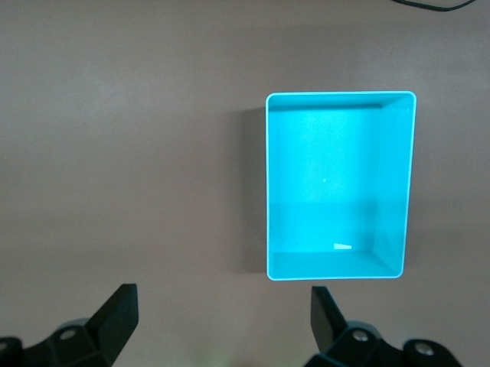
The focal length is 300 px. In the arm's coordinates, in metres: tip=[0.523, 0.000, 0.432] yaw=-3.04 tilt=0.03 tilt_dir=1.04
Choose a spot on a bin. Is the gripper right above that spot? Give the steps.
Bin: at (341, 264)
Where the gripper would land: (243, 184)
Offset right in the picture ≈ 0.182 m
Offset up in the picture ≈ -0.148 m
Picture right, in the arm's axes = (cos(yaw), sin(yaw)) = (cos(-3.04), sin(-3.04)) = (-0.995, -0.101)
Picture up, in the arm's axes = (-sin(yaw), cos(yaw)) = (0.101, -0.995)
Move = offset right × picture right + offset up × picture up = 0.182 × (-0.995, -0.101) + (-0.148) × (0.101, -0.995) = (-0.196, 0.129) m
Goal = tip + move = (0.523, 0.000) + (-0.196, 0.129) = (0.327, 0.129) m
Length of the move = √((-0.196)² + 0.129²) = 0.235 m
Lined up (within 0.02 m)? 0.235 ≥ 0.02, so no
